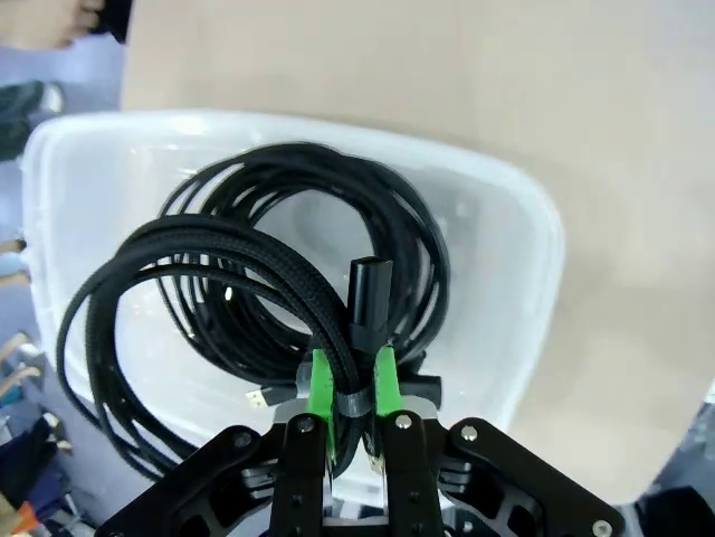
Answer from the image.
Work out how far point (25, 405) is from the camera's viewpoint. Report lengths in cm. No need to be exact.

It's roughly 223 cm from the lens.

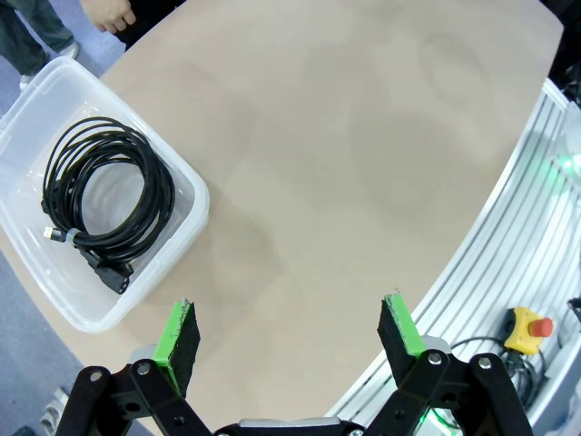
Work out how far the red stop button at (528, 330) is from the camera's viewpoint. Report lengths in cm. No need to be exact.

It's roughly 48 cm from the lens.

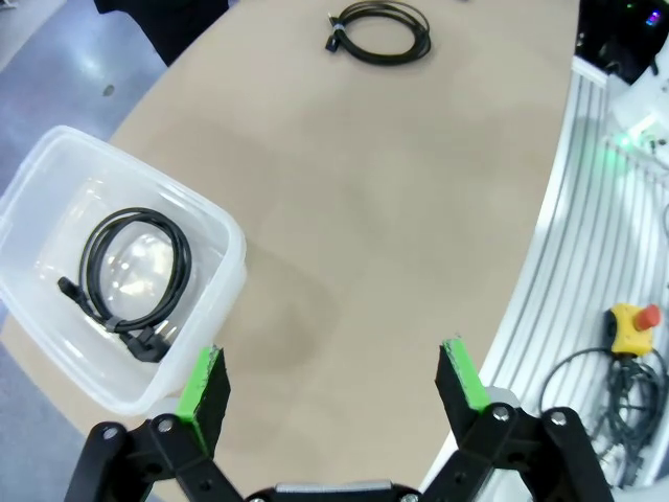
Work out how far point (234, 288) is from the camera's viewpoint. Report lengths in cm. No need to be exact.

It's roughly 37 cm from the lens.

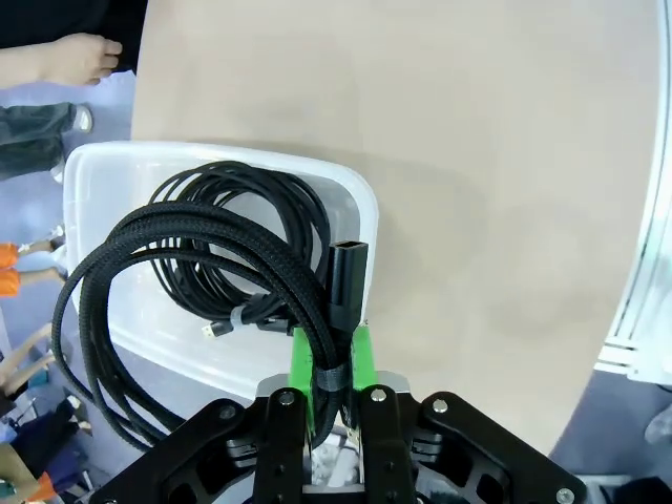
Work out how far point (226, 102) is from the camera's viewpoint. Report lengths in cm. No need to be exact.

It's roughly 38 cm from the lens.

